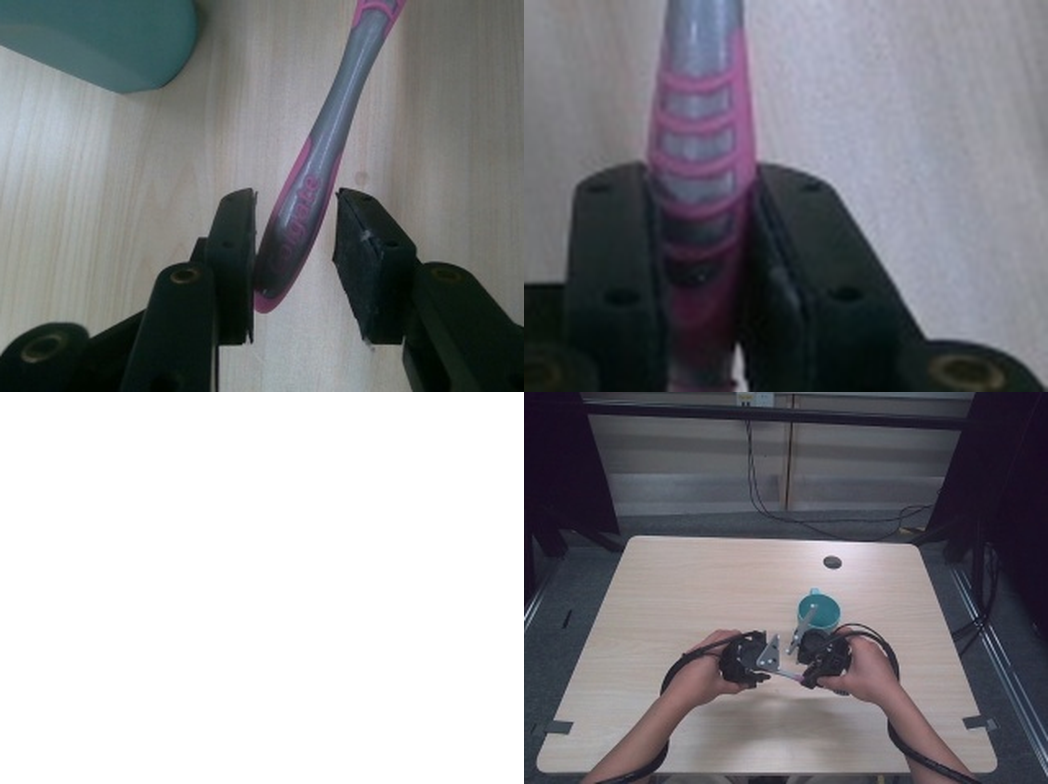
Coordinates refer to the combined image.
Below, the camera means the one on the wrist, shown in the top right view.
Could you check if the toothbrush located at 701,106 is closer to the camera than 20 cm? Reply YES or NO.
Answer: YES.
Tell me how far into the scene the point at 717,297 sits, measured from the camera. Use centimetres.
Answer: Approximately 9.8 cm.
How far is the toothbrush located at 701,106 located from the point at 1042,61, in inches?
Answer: Best guess: 4.3 in.
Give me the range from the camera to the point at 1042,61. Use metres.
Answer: 0.179 m.
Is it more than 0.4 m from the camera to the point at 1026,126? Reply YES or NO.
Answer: NO.
